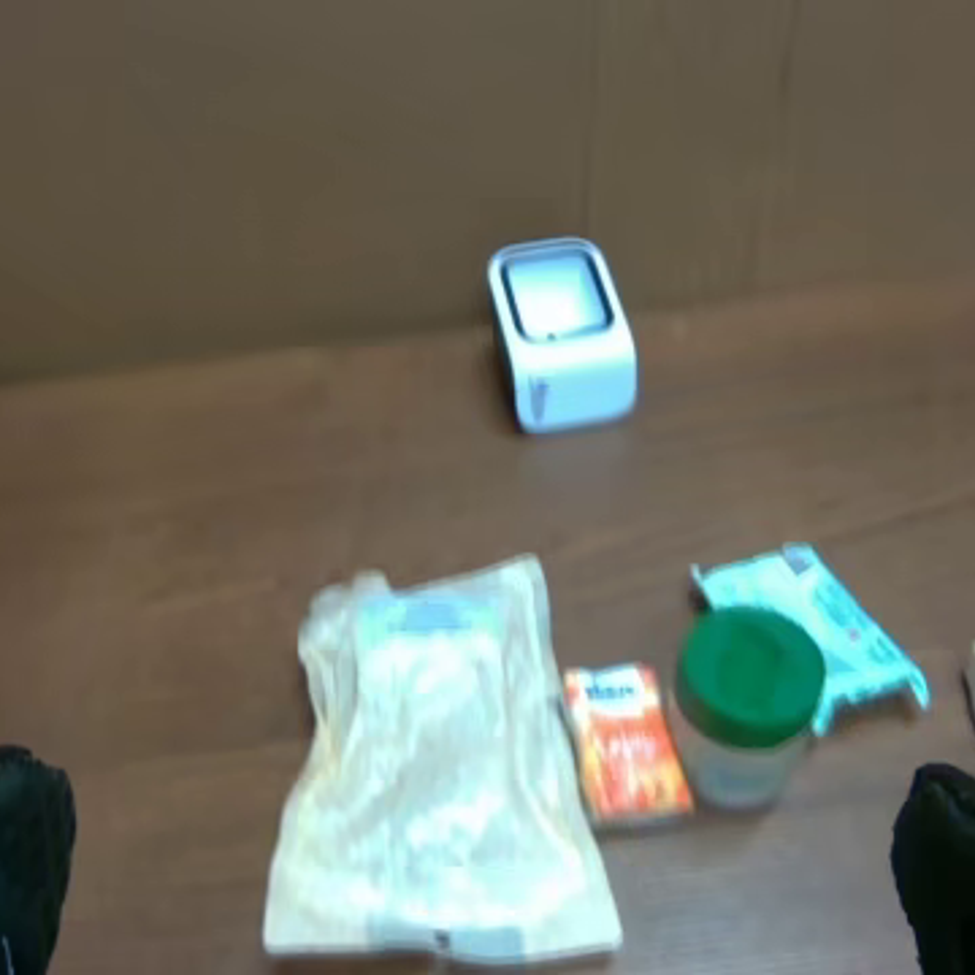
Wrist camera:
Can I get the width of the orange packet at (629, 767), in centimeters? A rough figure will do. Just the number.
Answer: 5
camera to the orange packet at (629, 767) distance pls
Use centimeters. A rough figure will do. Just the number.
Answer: 43
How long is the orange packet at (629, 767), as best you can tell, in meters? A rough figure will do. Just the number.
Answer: 0.08
